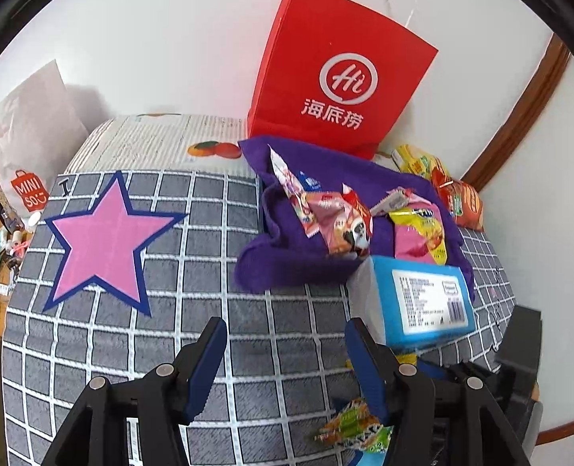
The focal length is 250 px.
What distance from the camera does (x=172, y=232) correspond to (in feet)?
0.78

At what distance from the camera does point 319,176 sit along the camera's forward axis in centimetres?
35.7

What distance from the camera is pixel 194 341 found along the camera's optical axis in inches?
7.05

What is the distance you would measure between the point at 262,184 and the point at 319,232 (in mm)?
88

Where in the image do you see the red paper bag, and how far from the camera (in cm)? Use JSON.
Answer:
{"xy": [337, 76], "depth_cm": 28.2}

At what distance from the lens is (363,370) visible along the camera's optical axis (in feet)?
0.27

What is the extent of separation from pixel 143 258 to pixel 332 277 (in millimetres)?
193

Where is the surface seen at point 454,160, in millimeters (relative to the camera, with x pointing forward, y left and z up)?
(583, -494, 232)

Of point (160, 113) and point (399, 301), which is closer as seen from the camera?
point (399, 301)

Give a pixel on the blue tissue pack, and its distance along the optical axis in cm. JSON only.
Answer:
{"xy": [424, 301], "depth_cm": 20.6}

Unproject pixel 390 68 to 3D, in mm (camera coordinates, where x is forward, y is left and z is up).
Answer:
(268, -145, 239)

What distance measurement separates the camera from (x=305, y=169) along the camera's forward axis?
35.1 cm

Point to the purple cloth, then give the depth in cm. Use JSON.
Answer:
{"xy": [290, 258], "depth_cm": 21.9}

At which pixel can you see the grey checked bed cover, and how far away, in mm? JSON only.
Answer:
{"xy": [250, 340], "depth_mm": 195}

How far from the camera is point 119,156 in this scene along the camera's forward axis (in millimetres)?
284

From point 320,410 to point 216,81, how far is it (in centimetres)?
49.1

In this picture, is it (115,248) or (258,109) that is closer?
(115,248)

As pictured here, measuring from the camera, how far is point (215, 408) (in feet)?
0.49

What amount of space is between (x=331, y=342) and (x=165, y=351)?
6.02 inches

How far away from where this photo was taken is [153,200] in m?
0.25

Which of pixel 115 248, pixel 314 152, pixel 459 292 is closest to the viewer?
pixel 115 248
